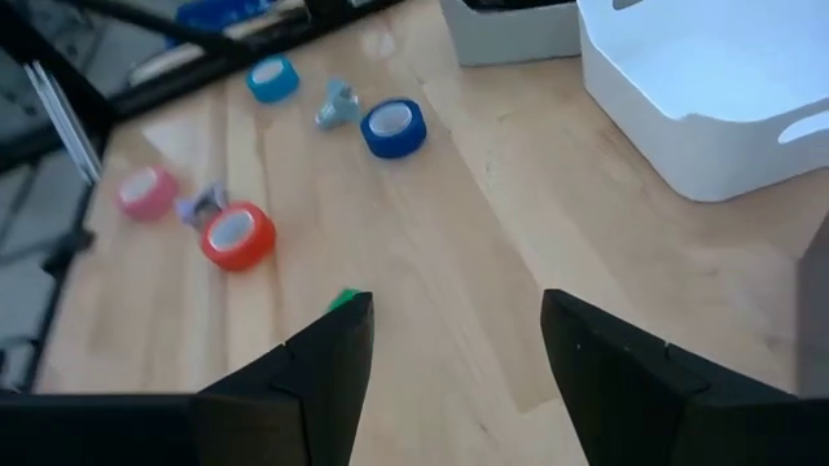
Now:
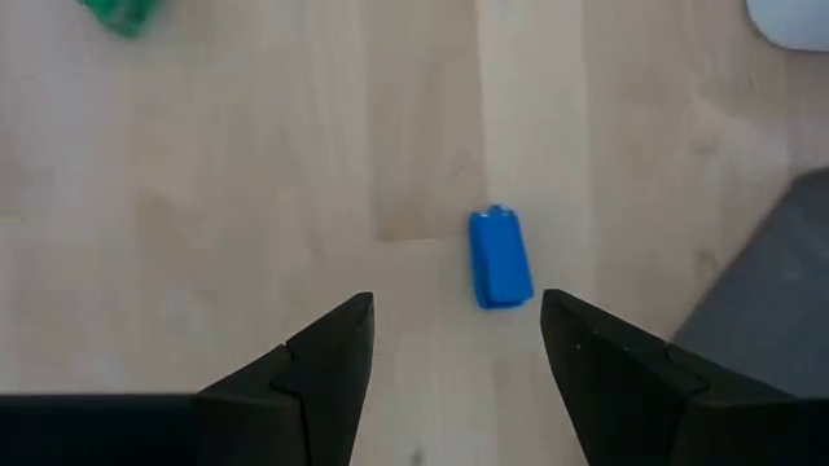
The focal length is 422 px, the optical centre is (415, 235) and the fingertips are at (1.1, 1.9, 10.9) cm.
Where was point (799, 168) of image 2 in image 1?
[795, 256]
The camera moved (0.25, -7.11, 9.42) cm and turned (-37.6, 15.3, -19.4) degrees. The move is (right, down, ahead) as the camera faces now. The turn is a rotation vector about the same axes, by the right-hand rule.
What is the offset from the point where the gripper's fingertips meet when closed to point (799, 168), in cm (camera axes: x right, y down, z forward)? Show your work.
In image 1: (795, 256)
Lens distortion: small
Without the rotation = (795, 256) rotated by (37.6, -15.3, 19.4) degrees = (671, 83)
Shift in x = 671 - 799 = -128 px
Pixels from centre = 671 - 415 = 256 px
Depth = (focal length * move right - pixels from centre * move ahead) / shift = (422 * 0.25 - 256 * 9.42) / (-128) = (105.5 - 2411.52) / (-128) = -2306.02 / (-128) = 18.0 cm
Right of the camera ≈ 16.6 cm
Down from the camera ≈ -2.9 cm
From the fingertips = (right, down, depth) - fingertips = (16.6, -2.9, 18.0) - (1.1, 1.9, 10.9) = (15.5, -4.8, 7.1) cm
Between the fingers? no
